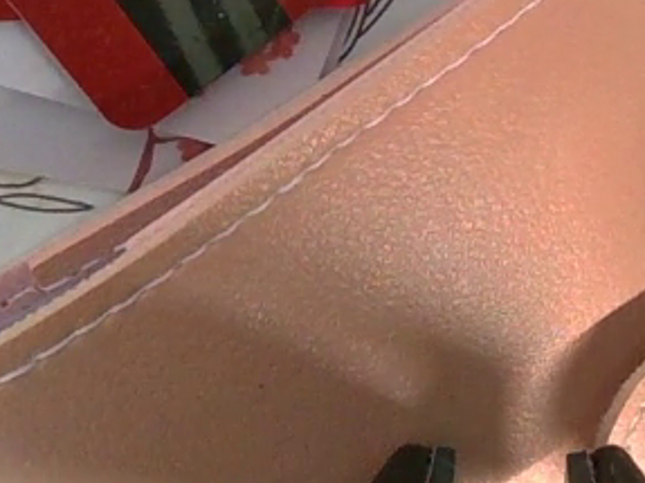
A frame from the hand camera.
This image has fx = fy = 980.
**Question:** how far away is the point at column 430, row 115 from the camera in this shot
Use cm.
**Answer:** 8.4 centimeters.

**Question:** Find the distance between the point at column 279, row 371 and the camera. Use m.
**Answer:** 0.086 meters.

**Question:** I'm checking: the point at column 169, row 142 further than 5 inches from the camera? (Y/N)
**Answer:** N.

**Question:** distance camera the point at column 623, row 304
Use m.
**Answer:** 0.100 meters.

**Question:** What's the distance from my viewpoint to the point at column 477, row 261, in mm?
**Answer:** 90 millimeters.

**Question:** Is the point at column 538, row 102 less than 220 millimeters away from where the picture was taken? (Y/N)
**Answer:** Y.

